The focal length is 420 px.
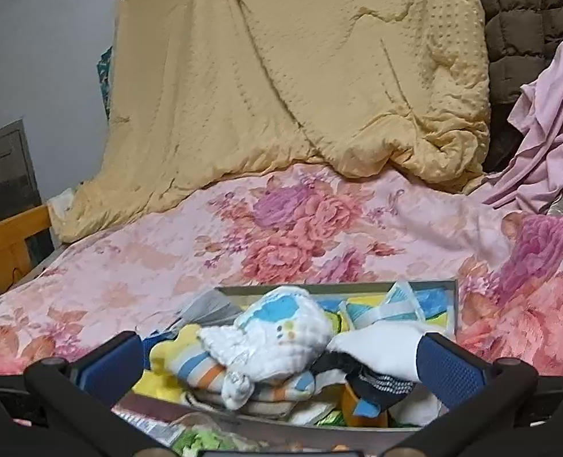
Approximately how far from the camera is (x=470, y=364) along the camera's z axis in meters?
0.095

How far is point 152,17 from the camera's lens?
4.274 feet

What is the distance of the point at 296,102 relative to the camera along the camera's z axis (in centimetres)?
102.6

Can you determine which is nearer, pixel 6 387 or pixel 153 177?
pixel 6 387

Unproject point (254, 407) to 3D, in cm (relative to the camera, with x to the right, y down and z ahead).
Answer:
(-2.4, 15.8, 35.4)

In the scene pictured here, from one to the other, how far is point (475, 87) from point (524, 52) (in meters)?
0.129

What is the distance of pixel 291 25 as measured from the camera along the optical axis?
3.625ft

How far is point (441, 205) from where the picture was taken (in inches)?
26.04

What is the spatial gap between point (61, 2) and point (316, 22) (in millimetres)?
1126

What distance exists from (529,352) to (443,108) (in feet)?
1.951

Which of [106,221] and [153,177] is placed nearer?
[106,221]

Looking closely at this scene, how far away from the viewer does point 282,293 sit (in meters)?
0.433

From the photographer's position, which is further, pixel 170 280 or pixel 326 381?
pixel 170 280

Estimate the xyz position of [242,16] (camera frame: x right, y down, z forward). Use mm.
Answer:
(-115, -631, 1161)

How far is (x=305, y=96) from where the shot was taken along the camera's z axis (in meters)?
1.025

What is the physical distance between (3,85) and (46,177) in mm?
515

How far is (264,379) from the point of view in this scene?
34.9 centimetres
